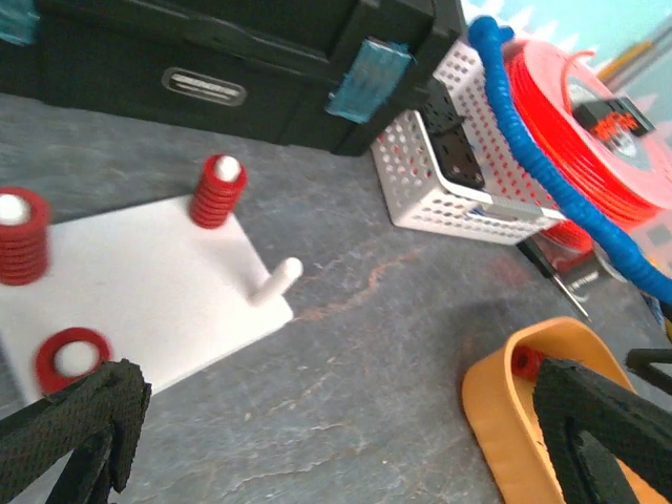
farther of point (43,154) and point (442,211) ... point (442,211)
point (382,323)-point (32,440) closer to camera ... point (32,440)
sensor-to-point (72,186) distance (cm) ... 28.7
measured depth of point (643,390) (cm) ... 50.0
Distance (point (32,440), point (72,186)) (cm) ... 27.5
